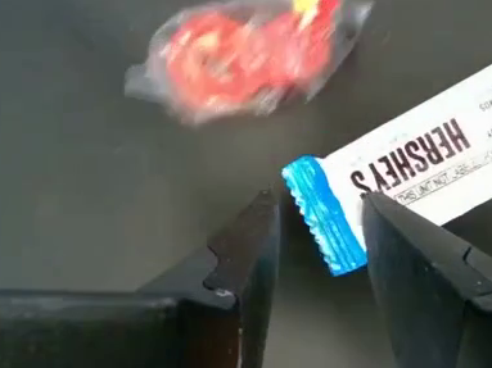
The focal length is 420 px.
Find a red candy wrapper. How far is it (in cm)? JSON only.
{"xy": [249, 50], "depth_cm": 11.2}
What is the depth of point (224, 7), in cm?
11.3
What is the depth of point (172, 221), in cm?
12.7
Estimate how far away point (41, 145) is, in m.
0.14
